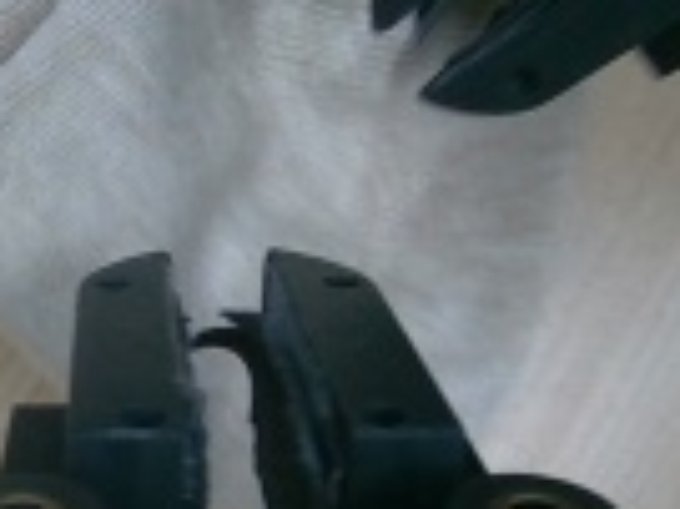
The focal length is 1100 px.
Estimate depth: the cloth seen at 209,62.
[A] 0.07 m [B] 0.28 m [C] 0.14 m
[C] 0.14 m
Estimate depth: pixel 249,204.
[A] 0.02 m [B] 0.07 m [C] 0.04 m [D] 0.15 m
[D] 0.15 m
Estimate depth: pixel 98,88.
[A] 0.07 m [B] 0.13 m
[B] 0.13 m
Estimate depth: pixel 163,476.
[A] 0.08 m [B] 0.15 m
[A] 0.08 m
